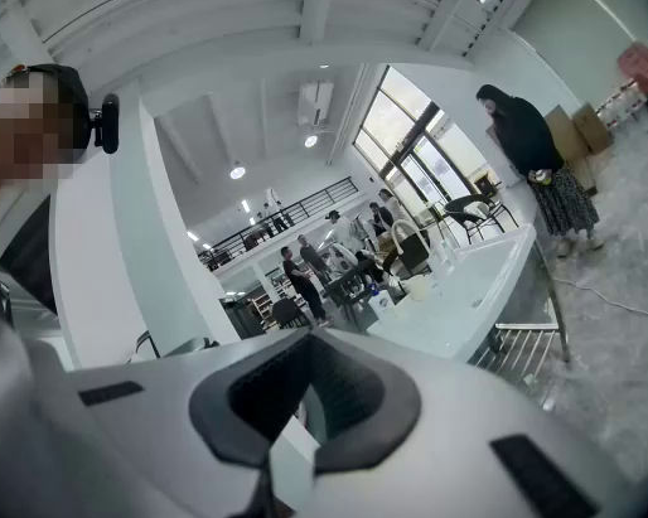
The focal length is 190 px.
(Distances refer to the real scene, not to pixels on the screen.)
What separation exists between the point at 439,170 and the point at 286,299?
17.525ft

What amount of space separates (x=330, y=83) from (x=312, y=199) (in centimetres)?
408.4

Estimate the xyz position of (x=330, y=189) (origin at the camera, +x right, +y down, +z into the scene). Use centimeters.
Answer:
(29.0, -278.2, 731.0)

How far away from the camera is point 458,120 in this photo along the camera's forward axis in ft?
10.319

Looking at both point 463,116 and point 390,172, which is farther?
point 390,172

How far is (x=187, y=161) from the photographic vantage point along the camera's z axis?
180.84 inches

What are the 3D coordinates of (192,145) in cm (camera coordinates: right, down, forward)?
(-392.4, -330.2, 432.4)

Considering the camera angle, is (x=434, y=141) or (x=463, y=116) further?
(x=434, y=141)

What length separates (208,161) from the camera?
5238 millimetres

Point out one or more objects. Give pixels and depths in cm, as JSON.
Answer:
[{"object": "cup", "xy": [420, 286], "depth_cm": 80.9}, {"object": "sink table", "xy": [474, 284], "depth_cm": 61.1}]

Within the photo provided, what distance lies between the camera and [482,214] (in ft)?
4.737

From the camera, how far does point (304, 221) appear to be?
6600mm

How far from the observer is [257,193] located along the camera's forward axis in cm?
687.4

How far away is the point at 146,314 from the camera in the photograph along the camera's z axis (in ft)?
1.625

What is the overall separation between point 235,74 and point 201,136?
16.168 feet

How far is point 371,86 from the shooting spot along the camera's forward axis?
13.725 feet

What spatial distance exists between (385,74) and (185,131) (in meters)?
5.885

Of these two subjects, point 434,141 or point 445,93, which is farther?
point 434,141
